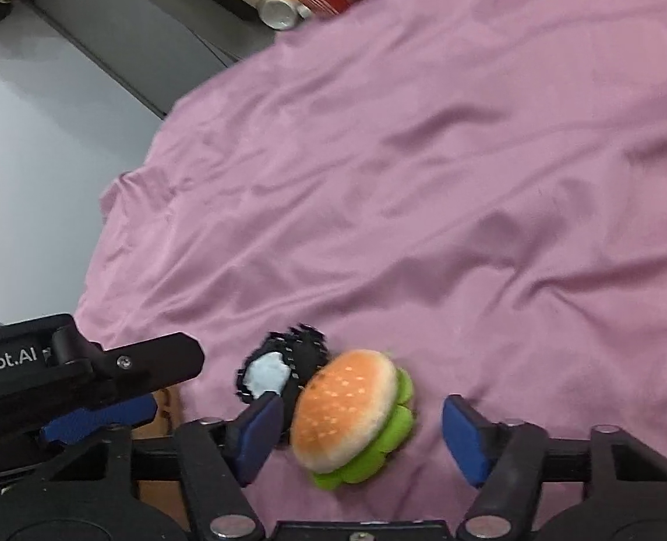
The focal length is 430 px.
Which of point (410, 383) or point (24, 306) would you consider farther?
point (24, 306)

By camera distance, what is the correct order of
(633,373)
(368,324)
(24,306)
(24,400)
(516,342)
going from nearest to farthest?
(24,400) < (633,373) < (516,342) < (368,324) < (24,306)

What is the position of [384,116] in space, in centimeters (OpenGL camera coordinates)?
(3.4, 10.7, -28.6)

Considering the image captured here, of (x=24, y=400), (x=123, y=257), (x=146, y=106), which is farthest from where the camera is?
(x=146, y=106)

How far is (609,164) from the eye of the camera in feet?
0.476

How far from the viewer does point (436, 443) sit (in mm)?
160

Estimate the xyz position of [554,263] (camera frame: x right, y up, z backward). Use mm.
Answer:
(88, 4, -159)

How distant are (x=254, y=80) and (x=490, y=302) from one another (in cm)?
35.6

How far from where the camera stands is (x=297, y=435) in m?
0.173

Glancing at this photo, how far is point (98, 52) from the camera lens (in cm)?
122.2

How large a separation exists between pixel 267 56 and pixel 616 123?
14.60 inches

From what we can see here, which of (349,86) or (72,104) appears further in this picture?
(72,104)

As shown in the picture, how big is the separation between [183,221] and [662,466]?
0.384 meters

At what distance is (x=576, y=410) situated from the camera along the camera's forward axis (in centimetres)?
13.0

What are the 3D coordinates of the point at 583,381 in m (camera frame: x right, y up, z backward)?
(0.089, -0.039, -0.133)

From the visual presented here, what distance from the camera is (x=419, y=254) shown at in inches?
8.07

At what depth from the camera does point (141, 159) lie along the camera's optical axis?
1445 millimetres

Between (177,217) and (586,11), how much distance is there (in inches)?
14.76

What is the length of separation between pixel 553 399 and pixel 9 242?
144.6 centimetres

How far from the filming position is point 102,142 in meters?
1.318

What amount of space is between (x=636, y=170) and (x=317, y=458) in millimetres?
175

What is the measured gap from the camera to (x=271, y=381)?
8.26 inches

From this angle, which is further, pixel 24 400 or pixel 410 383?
pixel 410 383
